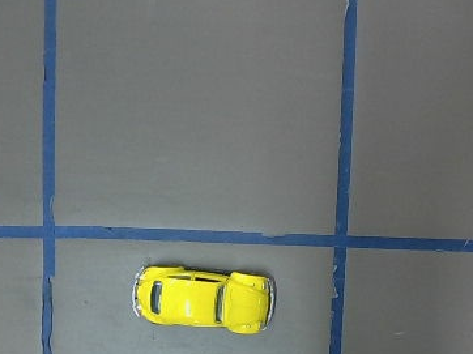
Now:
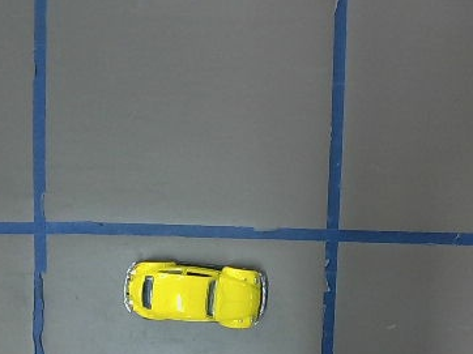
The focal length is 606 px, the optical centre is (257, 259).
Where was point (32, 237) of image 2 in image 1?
[40, 241]
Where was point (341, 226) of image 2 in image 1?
[350, 232]
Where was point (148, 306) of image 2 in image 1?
[156, 311]
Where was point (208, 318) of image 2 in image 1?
[216, 323]
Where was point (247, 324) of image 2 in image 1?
[255, 330]
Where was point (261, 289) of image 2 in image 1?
[270, 294]
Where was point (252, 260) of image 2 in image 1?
[261, 266]
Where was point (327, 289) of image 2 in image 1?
[335, 295]
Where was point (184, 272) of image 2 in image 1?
[193, 277]
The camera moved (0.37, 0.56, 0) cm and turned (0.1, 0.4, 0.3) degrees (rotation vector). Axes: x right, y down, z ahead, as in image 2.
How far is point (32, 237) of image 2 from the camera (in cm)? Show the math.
Match in image 1: (40, 241)
Lens distortion: small
Corrected for the turn = (40, 241) rotated by (-0.1, -0.4, -0.3) degrees = (35, 243)
Parallax in y = 243 - 237 = 6 px, too small to triangulate
Estimated depth: about 50.2 cm
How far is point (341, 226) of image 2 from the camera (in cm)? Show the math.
Match in image 1: (350, 232)
Lens distortion: small
Corrected for the turn = (350, 232) rotated by (-0.1, -0.4, -0.3) degrees = (346, 233)
Parallax in y = 233 - 226 = 7 px, too small to triangulate
Estimated depth: about 49.4 cm
